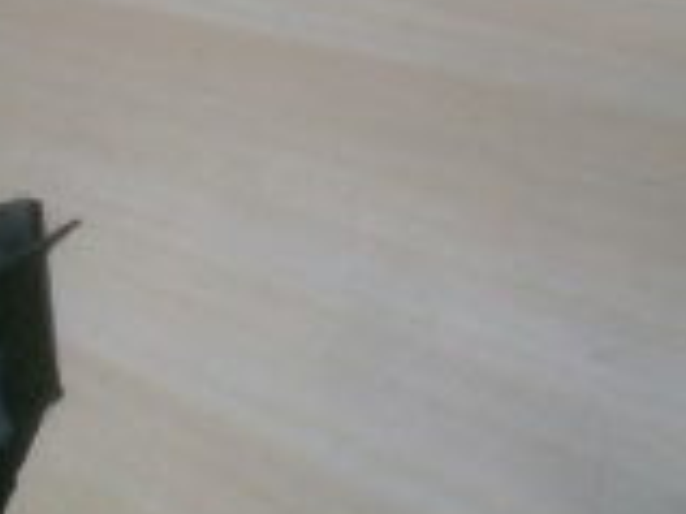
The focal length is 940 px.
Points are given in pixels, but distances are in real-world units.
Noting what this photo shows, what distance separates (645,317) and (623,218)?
19 millimetres

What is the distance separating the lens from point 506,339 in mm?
163

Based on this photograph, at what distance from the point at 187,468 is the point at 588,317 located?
0.246ft

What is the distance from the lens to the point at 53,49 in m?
0.234

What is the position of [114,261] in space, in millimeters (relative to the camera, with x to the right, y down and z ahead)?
(-48, 1, 196)

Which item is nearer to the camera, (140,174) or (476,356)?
(476,356)

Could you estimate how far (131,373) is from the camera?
0.182 metres

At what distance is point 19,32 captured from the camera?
24.2 cm

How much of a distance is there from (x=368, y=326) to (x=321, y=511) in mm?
33

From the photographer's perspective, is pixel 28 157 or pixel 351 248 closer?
pixel 351 248

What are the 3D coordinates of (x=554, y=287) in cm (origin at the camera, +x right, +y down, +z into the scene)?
(3.7, 0.5, 16.5)

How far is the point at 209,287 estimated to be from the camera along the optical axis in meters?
0.186

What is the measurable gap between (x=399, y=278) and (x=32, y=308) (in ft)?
0.309

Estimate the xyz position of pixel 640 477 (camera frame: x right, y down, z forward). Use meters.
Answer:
(0.045, 0.033, 0.147)

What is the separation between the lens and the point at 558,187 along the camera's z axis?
17.3 centimetres

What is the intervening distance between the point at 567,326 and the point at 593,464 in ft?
0.077

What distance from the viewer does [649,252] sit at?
0.534 feet

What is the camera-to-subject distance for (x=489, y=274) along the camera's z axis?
6.68 inches

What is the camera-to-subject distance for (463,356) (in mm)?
164

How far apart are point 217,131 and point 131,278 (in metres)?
0.038

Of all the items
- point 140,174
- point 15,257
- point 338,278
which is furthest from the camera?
point 140,174

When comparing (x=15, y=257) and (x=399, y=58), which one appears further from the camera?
(x=399, y=58)

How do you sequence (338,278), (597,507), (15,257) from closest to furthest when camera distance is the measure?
(15,257) < (597,507) < (338,278)
